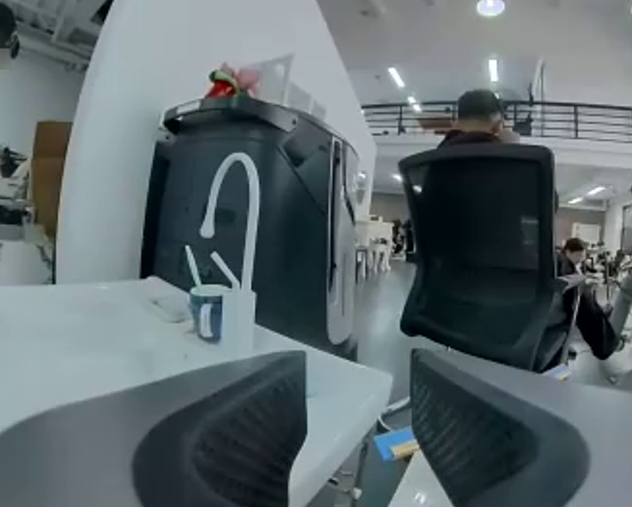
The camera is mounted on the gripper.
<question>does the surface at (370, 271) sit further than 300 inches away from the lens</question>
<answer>no</answer>
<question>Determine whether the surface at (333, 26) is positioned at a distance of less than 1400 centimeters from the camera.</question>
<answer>yes</answer>
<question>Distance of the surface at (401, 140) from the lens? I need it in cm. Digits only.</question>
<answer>638.2</answer>
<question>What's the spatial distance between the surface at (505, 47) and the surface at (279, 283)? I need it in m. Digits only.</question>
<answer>8.333</answer>
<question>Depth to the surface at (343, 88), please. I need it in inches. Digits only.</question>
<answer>141.5</answer>
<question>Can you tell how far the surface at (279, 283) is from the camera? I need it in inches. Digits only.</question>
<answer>35.9</answer>
